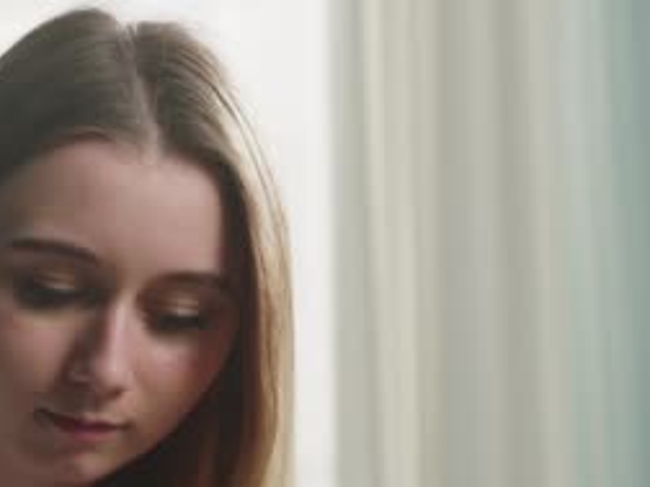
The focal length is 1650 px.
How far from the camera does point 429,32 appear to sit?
2.07 metres

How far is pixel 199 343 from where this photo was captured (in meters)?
1.11

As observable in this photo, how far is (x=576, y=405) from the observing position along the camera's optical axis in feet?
6.71

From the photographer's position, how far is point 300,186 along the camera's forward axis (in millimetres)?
2203

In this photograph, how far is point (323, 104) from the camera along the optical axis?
7.24 ft

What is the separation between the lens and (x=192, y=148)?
1083mm

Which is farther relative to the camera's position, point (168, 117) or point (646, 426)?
point (646, 426)

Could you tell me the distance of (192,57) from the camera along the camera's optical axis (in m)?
1.13

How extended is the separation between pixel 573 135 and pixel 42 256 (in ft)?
3.71

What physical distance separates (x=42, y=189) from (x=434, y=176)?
1.06m

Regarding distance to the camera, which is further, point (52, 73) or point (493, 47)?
point (493, 47)

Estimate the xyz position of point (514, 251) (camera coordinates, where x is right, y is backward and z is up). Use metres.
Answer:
(0.23, -2.05, -0.01)

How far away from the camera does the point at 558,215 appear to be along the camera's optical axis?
205cm

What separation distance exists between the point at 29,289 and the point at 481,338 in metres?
1.07

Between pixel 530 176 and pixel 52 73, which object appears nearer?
pixel 52 73

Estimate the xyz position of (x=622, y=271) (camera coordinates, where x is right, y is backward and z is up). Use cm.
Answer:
(36, -205, -4)

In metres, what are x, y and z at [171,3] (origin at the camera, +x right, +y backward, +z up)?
(-0.20, -2.21, 0.32)

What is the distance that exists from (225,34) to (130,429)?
1208 millimetres

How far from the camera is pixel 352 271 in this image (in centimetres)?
205

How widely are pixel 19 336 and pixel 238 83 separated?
243 mm

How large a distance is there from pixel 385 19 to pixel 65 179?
1.08 m
